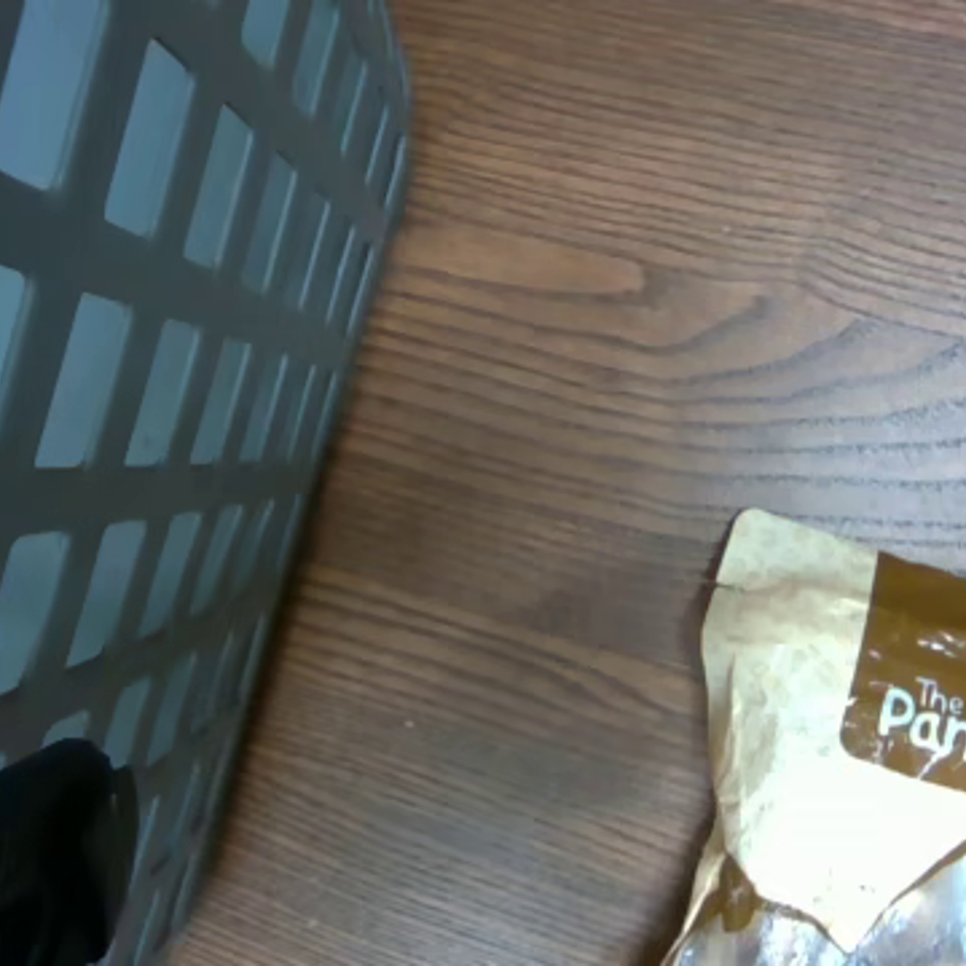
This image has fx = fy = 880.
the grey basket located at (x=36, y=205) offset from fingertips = left: 6.4 centimetres, up: 5.6 centimetres and forward: 4.5 centimetres
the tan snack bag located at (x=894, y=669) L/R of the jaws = right
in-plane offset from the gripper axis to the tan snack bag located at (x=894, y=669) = right: 9.9 centimetres and down: 7.9 centimetres
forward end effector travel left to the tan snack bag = 12.3 centimetres
